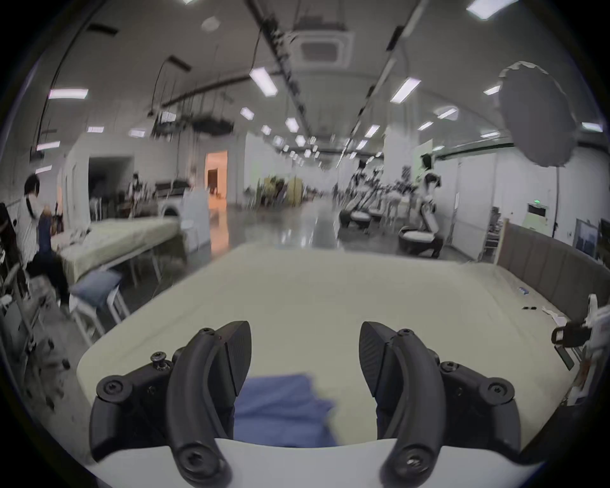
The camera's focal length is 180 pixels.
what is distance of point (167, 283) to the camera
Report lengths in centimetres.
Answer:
140.3 cm or so.
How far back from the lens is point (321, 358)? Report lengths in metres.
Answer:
0.368 m, roughly.
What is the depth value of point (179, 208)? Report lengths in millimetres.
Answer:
It's roughly 1947 mm from the lens.
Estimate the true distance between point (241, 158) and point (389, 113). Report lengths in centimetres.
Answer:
Roughly 580.1 cm.
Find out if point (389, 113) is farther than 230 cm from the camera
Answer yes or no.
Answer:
yes
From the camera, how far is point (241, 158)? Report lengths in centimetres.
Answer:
634.7 cm, roughly.
